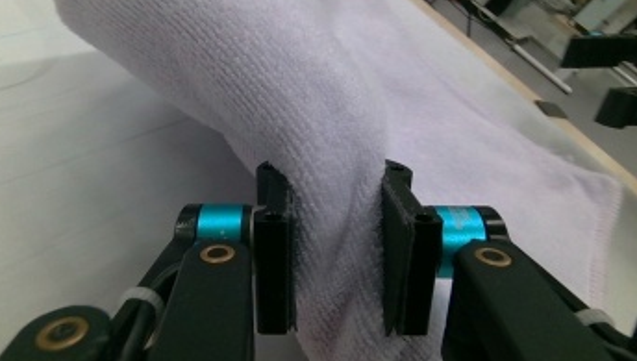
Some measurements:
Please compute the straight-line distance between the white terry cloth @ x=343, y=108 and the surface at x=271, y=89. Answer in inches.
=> 0.7 inches
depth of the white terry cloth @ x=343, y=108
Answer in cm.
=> 9.6 centimetres
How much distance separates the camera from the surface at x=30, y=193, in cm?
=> 10.7 centimetres
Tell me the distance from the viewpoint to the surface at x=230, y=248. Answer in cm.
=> 6.8 centimetres
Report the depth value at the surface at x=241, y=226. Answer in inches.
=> 3.1 inches
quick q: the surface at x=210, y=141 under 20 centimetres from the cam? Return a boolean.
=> true
